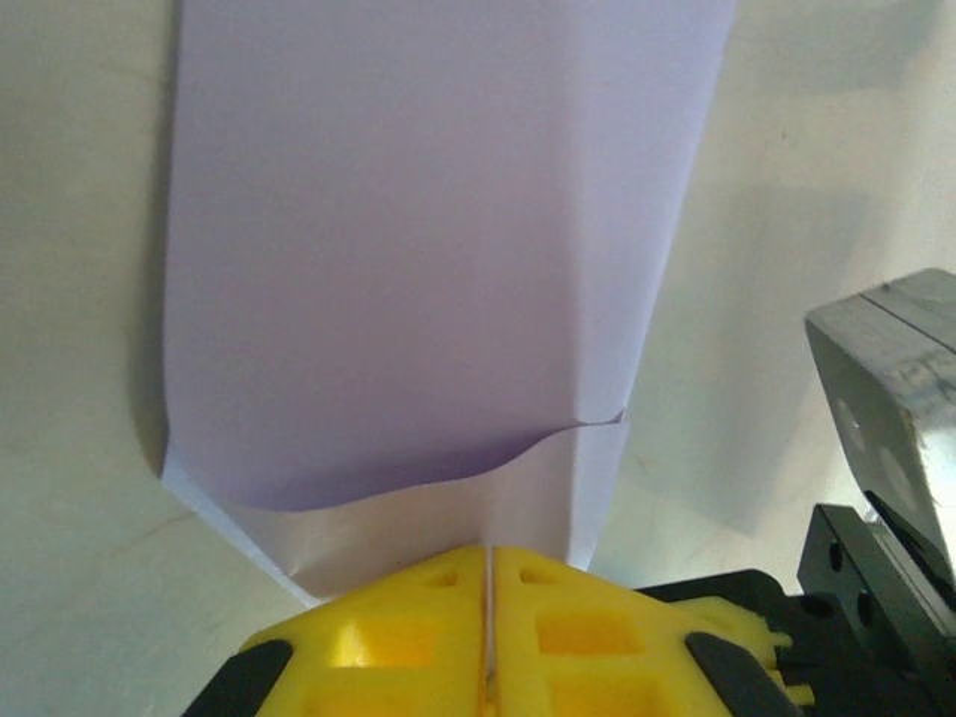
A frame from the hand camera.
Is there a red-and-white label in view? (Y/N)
N
Where in the image do you see the folded lilac paper, and how far from the camera (in m)?
(433, 239), 0.085 metres
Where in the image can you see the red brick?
no red brick in view
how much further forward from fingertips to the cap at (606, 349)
cap not found
